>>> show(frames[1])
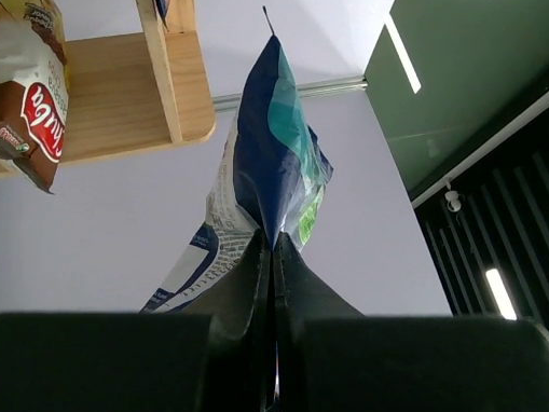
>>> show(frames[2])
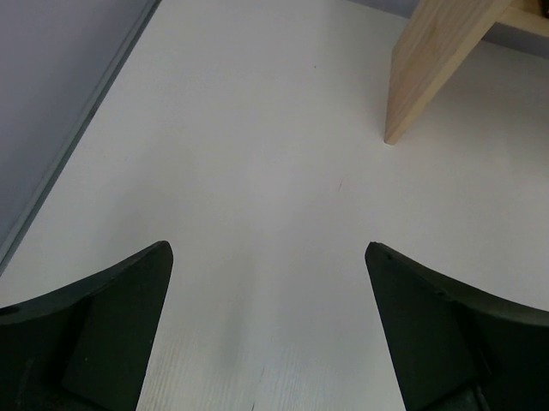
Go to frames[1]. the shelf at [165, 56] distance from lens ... 443 mm
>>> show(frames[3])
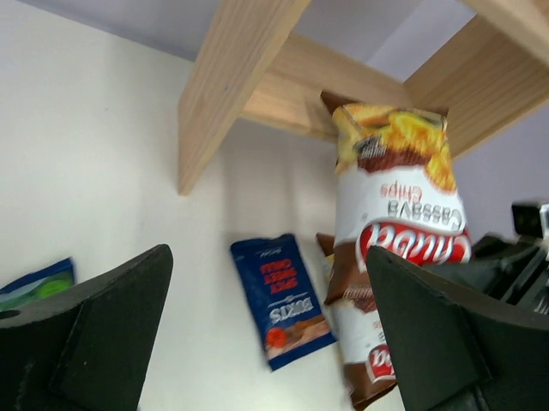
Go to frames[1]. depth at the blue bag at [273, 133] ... 148 mm
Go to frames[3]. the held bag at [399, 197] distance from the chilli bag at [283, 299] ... 262 mm
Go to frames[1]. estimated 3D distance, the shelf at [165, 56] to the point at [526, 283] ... 3183 mm
